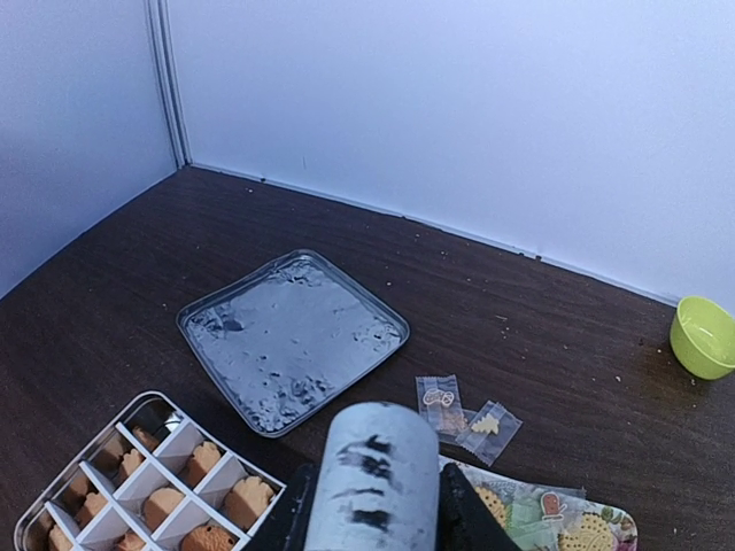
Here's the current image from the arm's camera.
Ignoring sideways offset, the golden cookie seen at 593,536 is ahead of the fingertips along the gripper's axis by 6 cm.
The sideways correction needed to align the end effector with the golden cookie seen at 593,536 is 17 cm to the right.
The grey cylinder is located 4 cm from the end effector's fingertips.
Per the wrist feed, pointing the jaws at the golden cookie seen at 593,536 needs a move down.
